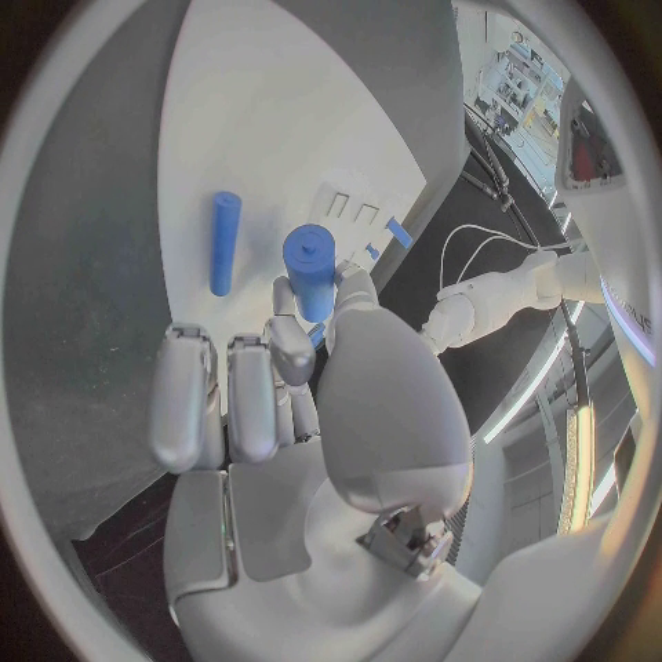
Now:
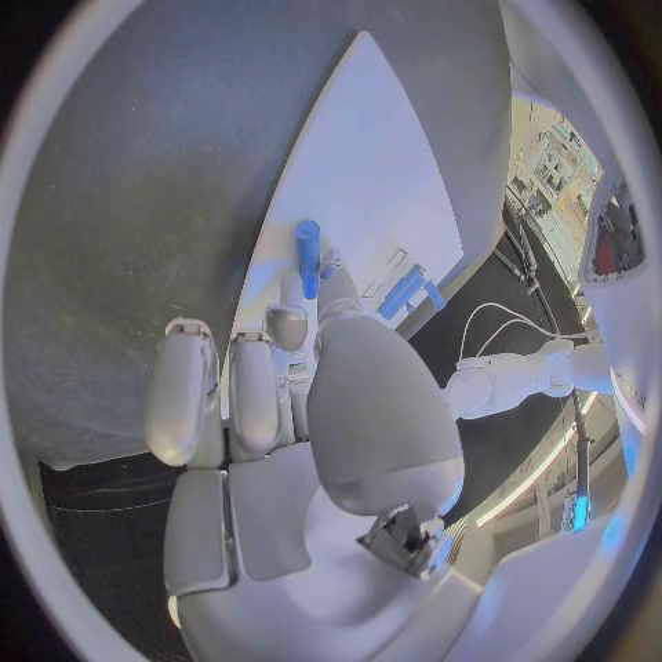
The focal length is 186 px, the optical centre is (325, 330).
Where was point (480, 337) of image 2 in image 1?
[458, 261]
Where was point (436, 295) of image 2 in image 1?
[403, 235]
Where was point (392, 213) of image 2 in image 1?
[318, 156]
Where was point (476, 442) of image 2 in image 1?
[470, 362]
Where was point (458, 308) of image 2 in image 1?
[432, 238]
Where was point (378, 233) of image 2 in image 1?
[307, 184]
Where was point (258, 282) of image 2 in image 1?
[183, 288]
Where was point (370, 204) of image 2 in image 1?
[284, 156]
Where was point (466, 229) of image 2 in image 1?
[423, 154]
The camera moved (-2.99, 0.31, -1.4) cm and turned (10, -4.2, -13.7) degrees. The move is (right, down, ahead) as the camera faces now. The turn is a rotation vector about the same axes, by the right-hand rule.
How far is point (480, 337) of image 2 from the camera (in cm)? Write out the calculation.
In image 1: (458, 261)
Lens distortion: too large to triangulate
Depth ≈ 59.5 cm
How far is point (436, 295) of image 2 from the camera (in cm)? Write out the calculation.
In image 1: (403, 235)
Lens distortion: too large to triangulate
Depth ≈ 26.9 cm
